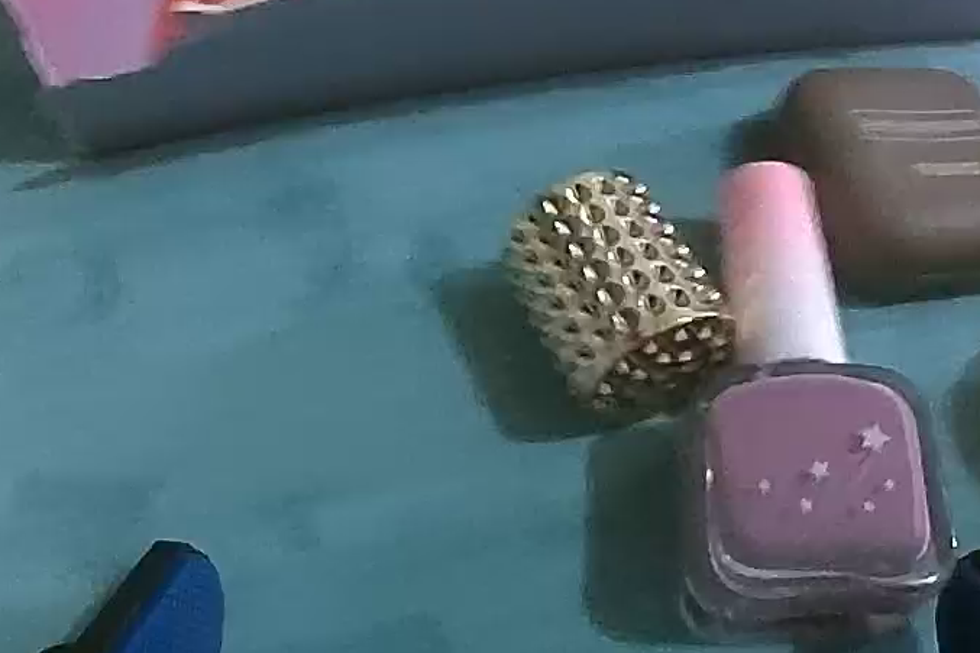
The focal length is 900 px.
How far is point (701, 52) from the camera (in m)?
0.18
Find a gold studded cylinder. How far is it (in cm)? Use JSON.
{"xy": [618, 307], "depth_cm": 12.8}
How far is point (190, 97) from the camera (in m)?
0.15
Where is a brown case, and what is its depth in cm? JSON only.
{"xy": [922, 199], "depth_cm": 14.5}
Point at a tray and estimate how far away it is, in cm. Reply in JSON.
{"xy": [582, 18], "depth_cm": 16.2}
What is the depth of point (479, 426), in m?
0.13
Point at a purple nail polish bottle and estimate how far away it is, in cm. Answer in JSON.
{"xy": [807, 466], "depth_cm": 11.2}
